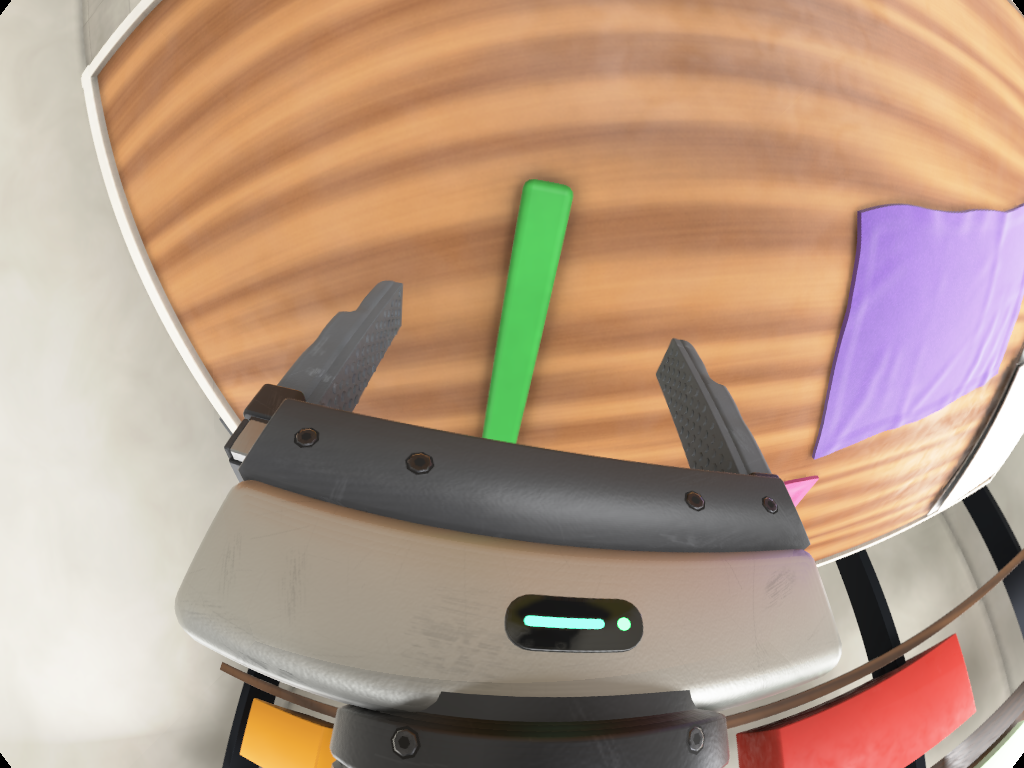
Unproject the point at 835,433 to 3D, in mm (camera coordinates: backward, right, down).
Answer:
(-257, 296, 45)

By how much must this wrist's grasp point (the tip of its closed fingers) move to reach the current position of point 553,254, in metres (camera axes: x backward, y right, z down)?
(-0.033, 0.010, -0.043)

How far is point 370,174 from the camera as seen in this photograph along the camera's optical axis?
0.559 feet

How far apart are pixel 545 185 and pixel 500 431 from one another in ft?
0.529

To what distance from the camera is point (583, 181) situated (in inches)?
6.69

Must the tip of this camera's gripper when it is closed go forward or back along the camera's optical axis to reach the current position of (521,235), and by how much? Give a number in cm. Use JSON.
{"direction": "forward", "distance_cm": 2.8}

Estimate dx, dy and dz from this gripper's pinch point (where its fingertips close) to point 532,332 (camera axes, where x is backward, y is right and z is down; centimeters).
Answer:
(-6.1, 0.1, -0.7)

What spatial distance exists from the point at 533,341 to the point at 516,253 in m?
0.053

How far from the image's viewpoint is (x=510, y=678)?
0.117 feet

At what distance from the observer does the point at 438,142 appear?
0.527 feet

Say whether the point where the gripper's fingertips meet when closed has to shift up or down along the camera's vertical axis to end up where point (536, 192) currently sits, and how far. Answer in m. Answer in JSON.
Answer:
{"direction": "up", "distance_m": 0.069}

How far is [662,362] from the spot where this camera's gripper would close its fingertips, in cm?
5.6

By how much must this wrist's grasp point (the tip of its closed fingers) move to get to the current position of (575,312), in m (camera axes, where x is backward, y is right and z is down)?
(-0.065, 0.026, -0.019)

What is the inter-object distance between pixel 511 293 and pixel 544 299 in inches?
0.70

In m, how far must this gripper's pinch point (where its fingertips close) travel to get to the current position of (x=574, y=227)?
0.072

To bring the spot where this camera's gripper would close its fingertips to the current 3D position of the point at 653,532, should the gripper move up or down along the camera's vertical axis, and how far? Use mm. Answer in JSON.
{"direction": "down", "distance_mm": 47}

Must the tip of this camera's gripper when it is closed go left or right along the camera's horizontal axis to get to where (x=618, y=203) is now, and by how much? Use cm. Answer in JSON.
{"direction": "right", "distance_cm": 4.4}

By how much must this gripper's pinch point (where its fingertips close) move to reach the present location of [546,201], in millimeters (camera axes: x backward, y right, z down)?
(-16, 6, -65)

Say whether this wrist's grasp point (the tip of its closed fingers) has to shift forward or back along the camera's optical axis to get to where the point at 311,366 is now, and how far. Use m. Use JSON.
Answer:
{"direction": "back", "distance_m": 0.059}

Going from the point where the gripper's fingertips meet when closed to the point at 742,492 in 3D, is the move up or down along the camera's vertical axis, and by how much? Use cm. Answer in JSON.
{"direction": "down", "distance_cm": 4.5}
